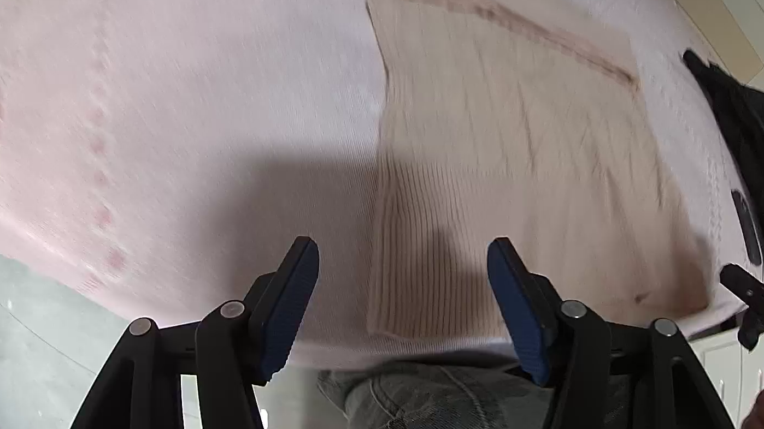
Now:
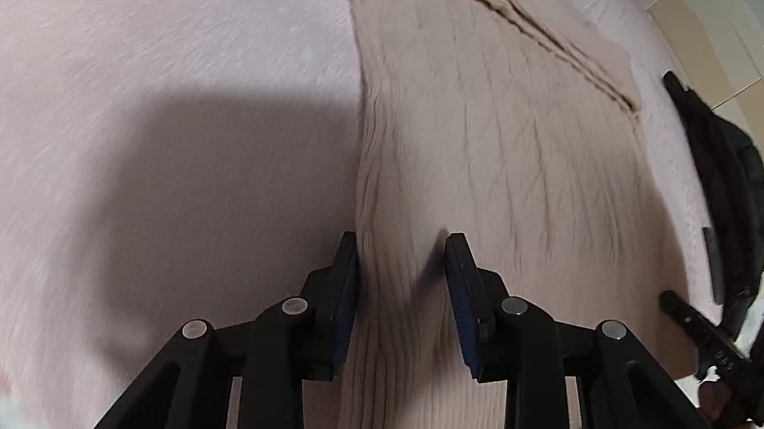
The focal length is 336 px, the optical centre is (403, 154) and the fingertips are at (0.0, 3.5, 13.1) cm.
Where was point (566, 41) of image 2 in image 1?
[556, 30]
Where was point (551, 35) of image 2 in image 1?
[539, 26]
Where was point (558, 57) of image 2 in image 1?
[546, 44]
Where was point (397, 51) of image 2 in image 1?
[410, 59]
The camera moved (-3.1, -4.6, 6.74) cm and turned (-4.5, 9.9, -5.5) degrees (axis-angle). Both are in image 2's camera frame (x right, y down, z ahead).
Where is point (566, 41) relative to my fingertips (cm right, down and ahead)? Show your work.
In image 1: (556, 30)
Lens distortion: noticeable, but triangulation still works here
With the camera's turn undone = (556, 30) rotated by (4.5, -9.9, 5.5) degrees = (506, 20)
Disparity in x = 506 − 566 = -60 px
Pixels from centre = 506 − 403 = 103 px
Depth = (focal length × move right − pixels from centre × move ahead) / disparity = (336 × (-3.1) − 103 × 6.74) / (-60) = (-1041.6 − 694.22) / (-60) = -1735.82 / (-60) = 28.9 cm
Right of the camera ≈ 16.1 cm
Down from the camera ≈ -11.1 cm
From the fingertips = (right, down, depth) − fingertips = (16.1, -11.1, 28.9) − (0.0, 3.5, 13.1) = (16.1, -14.6, 15.8) cm
Would closing now pinch that exact spot? no
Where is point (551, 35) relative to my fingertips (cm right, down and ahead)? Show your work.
In image 1: (539, 26)
Lens distortion: noticeable, but triangulation still works here
With the camera's turn undone = (539, 26) rotated by (4.5, -9.9, 5.5) degrees = (491, 14)
Disparity in x = 491 − 551 = -60 px
Pixels from centre = 491 − 403 = 88 px
Depth = (focal length × move right − pixels from centre × move ahead) / disparity = (336 × (-3.1) − 88 × 6.74) / (-60) = (-1041.6 − 593.12) / (-60) = -1634.72 / (-60) = 27.2 cm
Right of the camera ≈ 13.6 cm
Down from the camera ≈ -11.0 cm
From the fingertips = (right, down, depth) − fingertips = (13.6, -11.0, 27.2) − (0.0, 3.5, 13.1) = (13.6, -14.5, 14.1) cm
Would closing now pinch that exact spot? no
